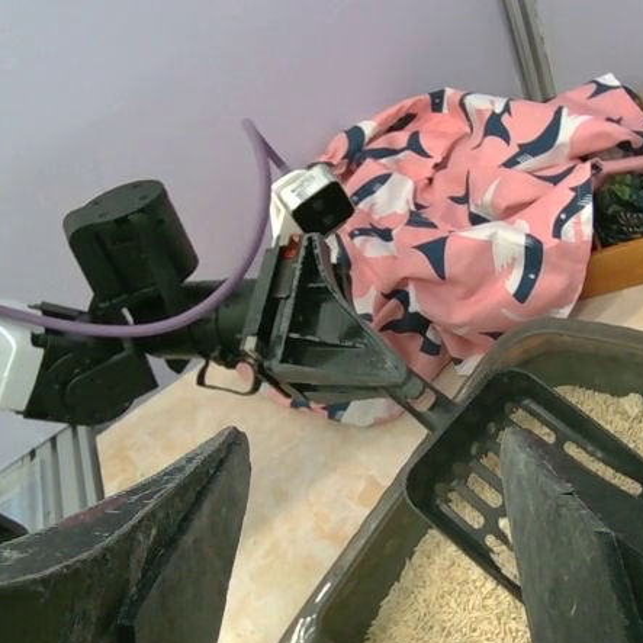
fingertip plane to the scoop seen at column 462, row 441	4.4 in
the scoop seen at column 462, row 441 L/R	Right
